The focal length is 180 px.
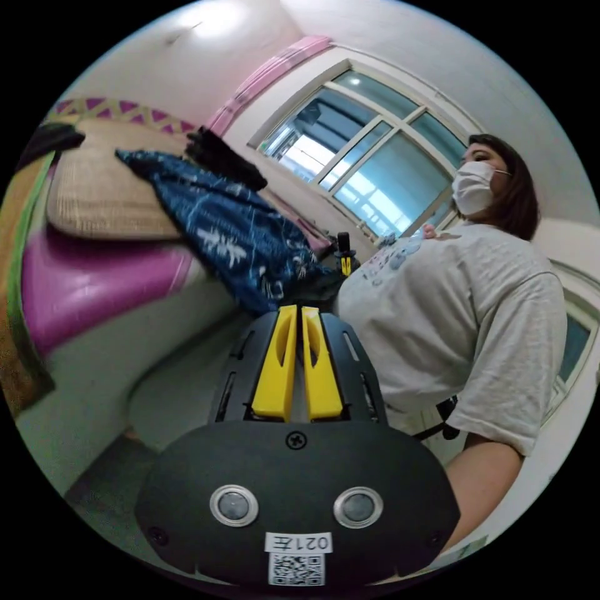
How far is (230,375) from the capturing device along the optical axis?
7.4 centimetres

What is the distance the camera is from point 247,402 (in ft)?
0.204

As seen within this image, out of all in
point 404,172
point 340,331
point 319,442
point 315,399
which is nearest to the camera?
point 319,442

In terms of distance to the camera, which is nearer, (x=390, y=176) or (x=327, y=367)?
(x=327, y=367)

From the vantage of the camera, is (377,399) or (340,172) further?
(340,172)

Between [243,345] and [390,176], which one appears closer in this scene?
[243,345]

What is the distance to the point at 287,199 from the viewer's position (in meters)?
1.475

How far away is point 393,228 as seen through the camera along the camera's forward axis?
1.517 meters

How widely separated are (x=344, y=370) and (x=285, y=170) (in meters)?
1.867

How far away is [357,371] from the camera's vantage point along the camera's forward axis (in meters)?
0.076

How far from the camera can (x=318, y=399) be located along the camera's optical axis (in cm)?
6.6

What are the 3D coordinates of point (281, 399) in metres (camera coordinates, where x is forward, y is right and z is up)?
(0.065, -0.008, -0.038)

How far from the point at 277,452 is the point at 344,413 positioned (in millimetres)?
32

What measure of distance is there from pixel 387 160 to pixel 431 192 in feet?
1.757

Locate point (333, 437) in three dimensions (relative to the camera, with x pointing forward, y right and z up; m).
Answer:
(0.046, 0.010, -0.042)

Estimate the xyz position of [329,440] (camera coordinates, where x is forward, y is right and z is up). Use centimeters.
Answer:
(4.5, 0.8, -4.3)

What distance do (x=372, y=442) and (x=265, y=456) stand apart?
34mm

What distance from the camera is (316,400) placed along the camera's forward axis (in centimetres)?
6.5

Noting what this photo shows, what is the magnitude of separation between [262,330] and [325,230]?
62.10 inches

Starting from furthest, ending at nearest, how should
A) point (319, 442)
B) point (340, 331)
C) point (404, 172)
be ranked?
point (404, 172) → point (340, 331) → point (319, 442)

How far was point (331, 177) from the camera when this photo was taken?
1.481 m

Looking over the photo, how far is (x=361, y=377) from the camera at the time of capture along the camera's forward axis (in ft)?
0.240

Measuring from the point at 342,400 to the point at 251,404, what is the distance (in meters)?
0.037
